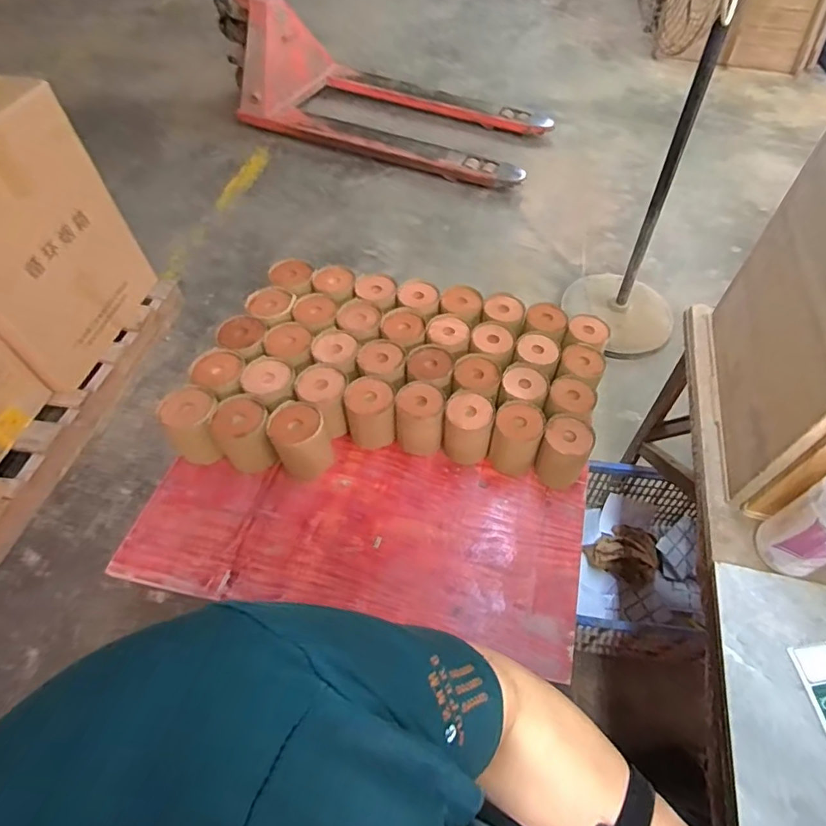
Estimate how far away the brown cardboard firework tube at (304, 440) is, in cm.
84.2
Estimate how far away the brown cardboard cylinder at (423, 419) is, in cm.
88.9
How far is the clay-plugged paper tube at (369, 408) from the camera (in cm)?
88.5
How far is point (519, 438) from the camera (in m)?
0.850
